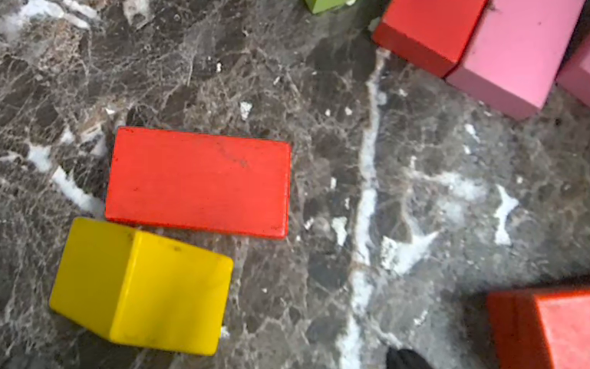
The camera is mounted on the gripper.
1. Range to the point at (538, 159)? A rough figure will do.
8 in or so.
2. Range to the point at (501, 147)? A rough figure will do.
8 in or so.
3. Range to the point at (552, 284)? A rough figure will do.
8 in or so.
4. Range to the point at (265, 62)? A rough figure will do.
8 in or so.
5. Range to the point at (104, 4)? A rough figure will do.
7 in or so.
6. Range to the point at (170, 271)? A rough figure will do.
6 in or so.
